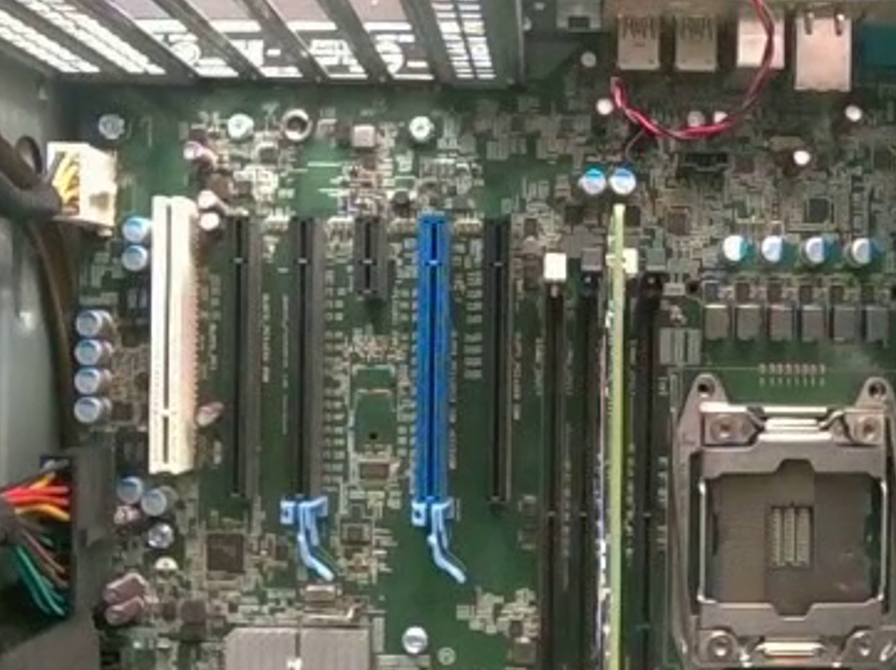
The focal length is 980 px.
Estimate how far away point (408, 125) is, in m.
0.319
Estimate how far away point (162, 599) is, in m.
0.316
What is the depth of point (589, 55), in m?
0.307
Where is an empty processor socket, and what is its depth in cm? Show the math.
Pixel: (788, 532)
Edges: (792, 405), (792, 668)
Span in the image = 668 - 405 = 263 px
Real span ≈ 8.5 cm
Distance from the camera = focal length × real span / span in the image = 980 × 8.5 / 263 = 31.7 cm
